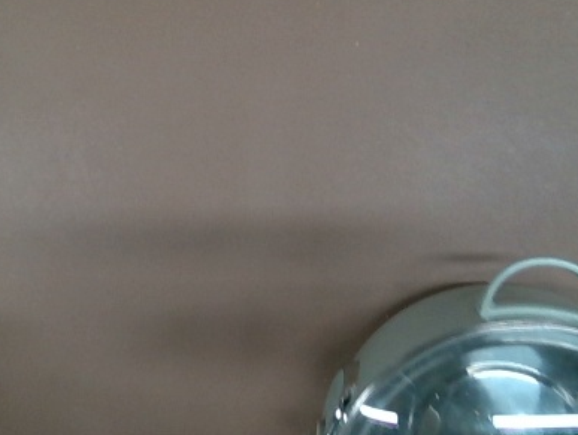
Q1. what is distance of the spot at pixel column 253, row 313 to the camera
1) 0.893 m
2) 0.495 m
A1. 2

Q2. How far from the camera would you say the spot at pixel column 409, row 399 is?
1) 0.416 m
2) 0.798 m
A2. 1

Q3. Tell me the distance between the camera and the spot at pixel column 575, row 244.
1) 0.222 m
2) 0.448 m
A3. 2

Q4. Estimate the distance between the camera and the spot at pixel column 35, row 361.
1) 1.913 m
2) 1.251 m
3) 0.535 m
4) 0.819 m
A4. 3

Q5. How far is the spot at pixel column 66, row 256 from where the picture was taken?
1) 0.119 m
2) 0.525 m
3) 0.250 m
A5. 2

